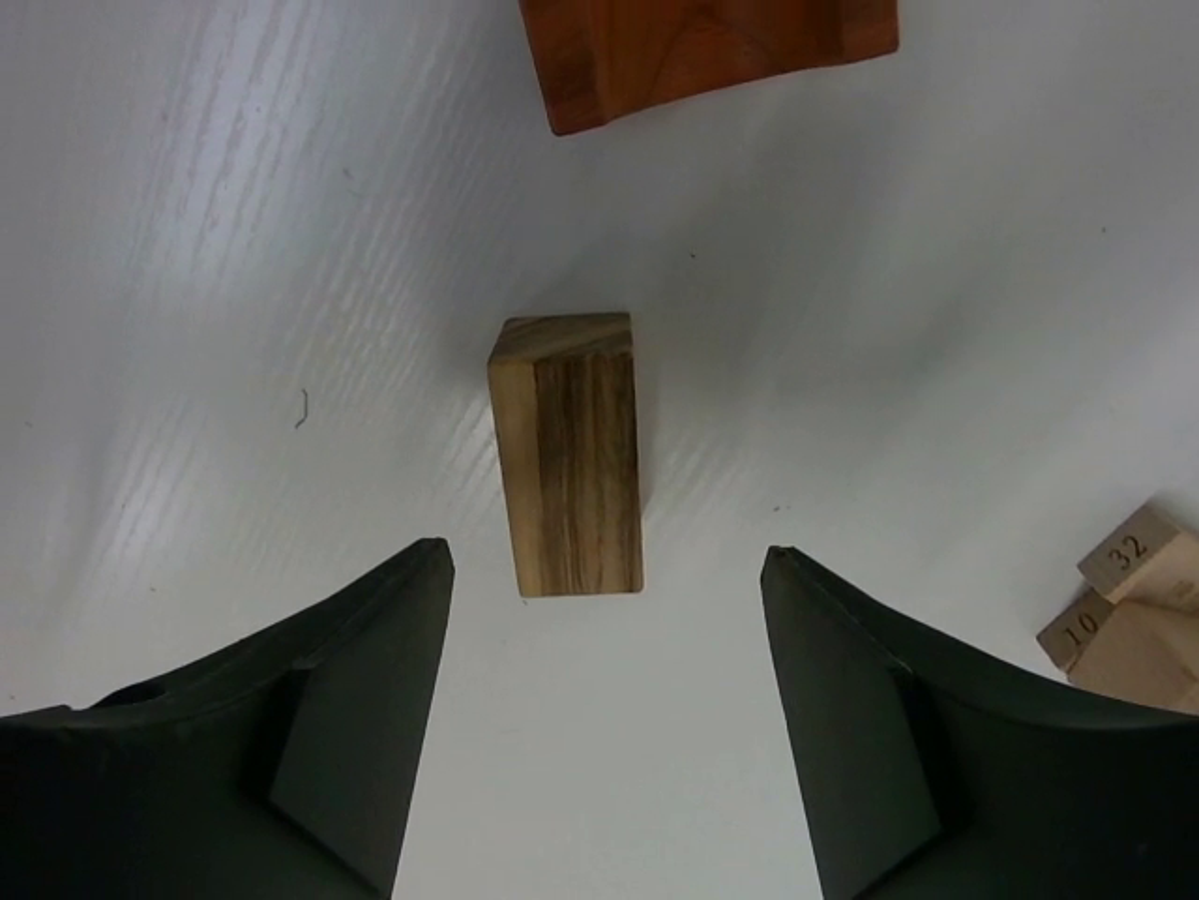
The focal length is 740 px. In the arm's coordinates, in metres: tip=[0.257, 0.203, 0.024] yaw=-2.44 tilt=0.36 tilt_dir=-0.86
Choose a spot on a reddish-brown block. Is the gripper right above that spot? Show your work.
Reddish-brown block: at (703, 45)
Spot straight below the gripper: (600, 525)
Error right in the image: about 0.021 m
Error up in the image: about 0.093 m
Image right, in the arm's axes = (cos(yaw), sin(yaw)) = (cos(-2.44), sin(-2.44)) = (-0.764, -0.645)
Image up, in the arm's axes = (-sin(yaw), cos(yaw)) = (0.645, -0.764)
Move = error right * image right + error up * image up = 0.021 * (-0.764, -0.645) + 0.093 * (0.645, -0.764) = (0.044, -0.085) m
Target = tip + move = (0.257, 0.203) + (0.044, -0.085) = (0.301, 0.118) m
Length of the move = sqrt(0.044^2 + (-0.085)^2) = 0.096 m
Lined up (within 0.02 m)? 0.096 >= 0.02, so no
